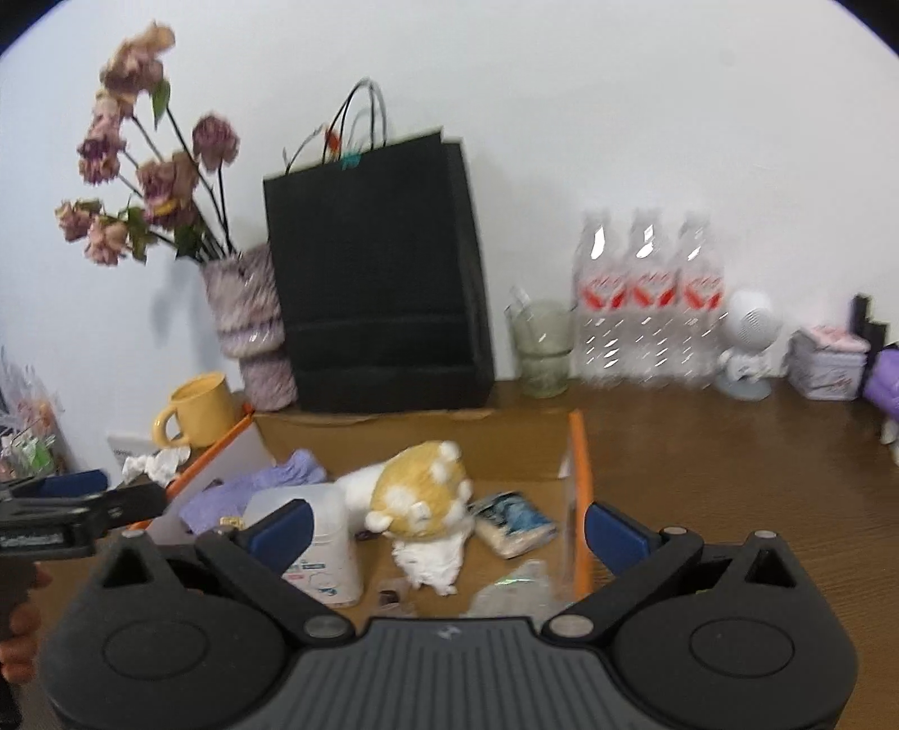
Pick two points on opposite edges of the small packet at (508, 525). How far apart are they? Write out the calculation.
Actual size: about 4.6 cm
Edge pixels: (489, 546), (531, 502)
Size in pixels = sqrt((531 - 489)^2 + (546 - 502)^2) = 61 px
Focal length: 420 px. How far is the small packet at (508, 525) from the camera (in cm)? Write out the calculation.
Distance from the camera = focal length * actual size / size in pixels = 420 * 4.6 / 61 = 31.7 cm
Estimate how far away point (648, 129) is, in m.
0.39
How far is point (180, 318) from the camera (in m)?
0.71
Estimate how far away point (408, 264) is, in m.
0.44
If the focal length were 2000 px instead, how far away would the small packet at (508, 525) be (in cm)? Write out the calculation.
Distance from the camera = focal length * actual size / size in pixels = 2000 * 4.6 / 61 = 150.8 cm
